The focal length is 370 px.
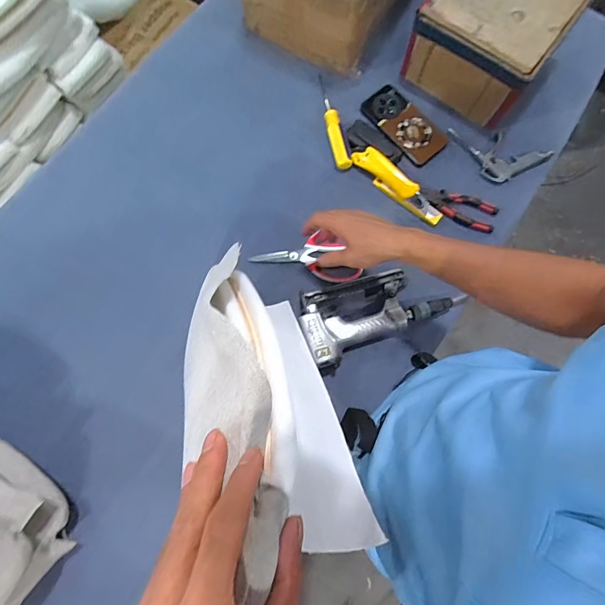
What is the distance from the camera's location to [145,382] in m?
0.617

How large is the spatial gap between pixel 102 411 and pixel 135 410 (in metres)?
0.048

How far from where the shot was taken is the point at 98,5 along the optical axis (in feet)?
4.838

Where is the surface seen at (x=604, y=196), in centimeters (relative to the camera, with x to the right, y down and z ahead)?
(117.6, -41.4, 145.6)

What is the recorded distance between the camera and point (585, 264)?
14.63 inches

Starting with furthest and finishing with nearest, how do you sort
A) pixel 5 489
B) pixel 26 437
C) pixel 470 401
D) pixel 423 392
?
pixel 26 437, pixel 5 489, pixel 423 392, pixel 470 401

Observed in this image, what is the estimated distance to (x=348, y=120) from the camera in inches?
27.60

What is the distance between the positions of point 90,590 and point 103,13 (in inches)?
73.96

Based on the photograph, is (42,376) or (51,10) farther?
(51,10)

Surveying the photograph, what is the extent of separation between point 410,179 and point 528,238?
1013 mm

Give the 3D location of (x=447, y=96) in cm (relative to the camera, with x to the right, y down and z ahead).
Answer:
(26.1, -37.0, 67.2)

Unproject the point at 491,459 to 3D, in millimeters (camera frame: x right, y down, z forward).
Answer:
(141, 117, 280)

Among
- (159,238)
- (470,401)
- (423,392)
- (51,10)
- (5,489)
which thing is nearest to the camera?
(470,401)

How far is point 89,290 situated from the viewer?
647 mm

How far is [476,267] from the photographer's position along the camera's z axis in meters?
0.426

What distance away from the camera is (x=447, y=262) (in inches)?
17.23

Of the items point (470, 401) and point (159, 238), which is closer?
point (470, 401)

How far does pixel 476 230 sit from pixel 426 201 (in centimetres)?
10.1

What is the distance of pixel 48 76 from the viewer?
1.050 metres

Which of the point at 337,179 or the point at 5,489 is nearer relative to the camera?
the point at 5,489

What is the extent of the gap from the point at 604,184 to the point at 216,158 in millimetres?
1545

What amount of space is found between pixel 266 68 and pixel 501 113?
419 mm

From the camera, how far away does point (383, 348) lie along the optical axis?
0.615m
